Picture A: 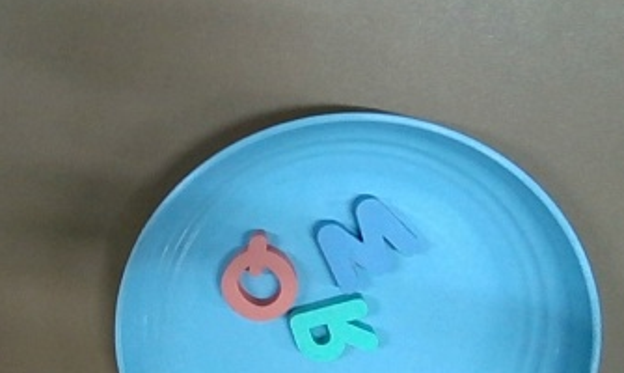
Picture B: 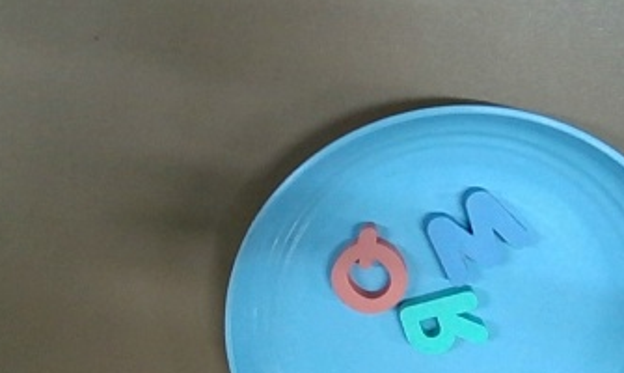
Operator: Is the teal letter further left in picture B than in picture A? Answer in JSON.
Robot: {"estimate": "no"}
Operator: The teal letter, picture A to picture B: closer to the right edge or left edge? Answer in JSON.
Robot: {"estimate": "right edge"}
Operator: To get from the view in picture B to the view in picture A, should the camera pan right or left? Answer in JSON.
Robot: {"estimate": "right"}
